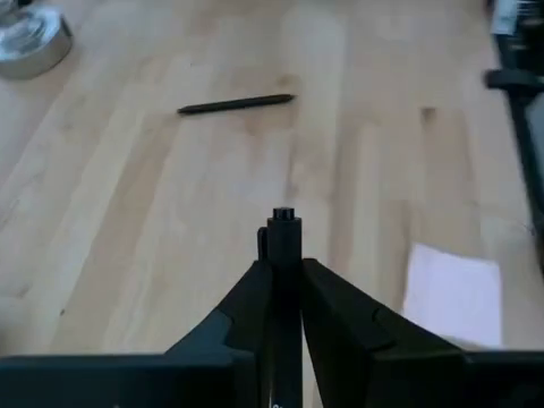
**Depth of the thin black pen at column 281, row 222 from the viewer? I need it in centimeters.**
9.8 centimeters

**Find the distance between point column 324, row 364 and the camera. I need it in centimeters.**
8.3 centimeters

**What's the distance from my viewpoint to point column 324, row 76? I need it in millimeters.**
470 millimeters

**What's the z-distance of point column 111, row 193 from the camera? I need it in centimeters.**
39.5 centimeters

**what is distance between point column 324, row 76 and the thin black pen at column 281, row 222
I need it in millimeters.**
412 millimeters

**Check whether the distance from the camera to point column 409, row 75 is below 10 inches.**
no

